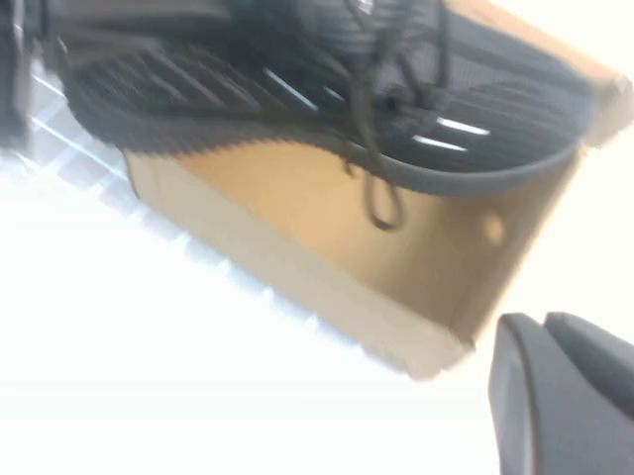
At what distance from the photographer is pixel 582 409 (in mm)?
66

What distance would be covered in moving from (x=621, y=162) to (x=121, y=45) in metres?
0.564

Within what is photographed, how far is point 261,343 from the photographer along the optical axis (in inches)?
20.34

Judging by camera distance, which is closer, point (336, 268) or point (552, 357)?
point (552, 357)

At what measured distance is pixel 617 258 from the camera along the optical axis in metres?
0.592

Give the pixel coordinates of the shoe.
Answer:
(298, 89)

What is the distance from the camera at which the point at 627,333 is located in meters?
0.558

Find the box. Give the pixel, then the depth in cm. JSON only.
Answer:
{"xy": [327, 228], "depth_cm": 55.8}

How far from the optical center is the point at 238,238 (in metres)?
0.493

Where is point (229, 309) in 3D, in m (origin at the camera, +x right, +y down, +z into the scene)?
(-0.070, 0.057, 0.527)

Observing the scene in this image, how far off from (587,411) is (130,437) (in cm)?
46.3

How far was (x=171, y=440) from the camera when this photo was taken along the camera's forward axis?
0.475 meters

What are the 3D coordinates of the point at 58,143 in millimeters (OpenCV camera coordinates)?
(-241, -97, 580)

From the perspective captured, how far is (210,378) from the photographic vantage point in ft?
1.639

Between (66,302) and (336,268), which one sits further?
(66,302)

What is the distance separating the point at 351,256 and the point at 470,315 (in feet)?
0.425

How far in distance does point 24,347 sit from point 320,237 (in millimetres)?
268

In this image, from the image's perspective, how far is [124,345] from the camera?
0.503m

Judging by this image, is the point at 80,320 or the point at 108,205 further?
the point at 108,205
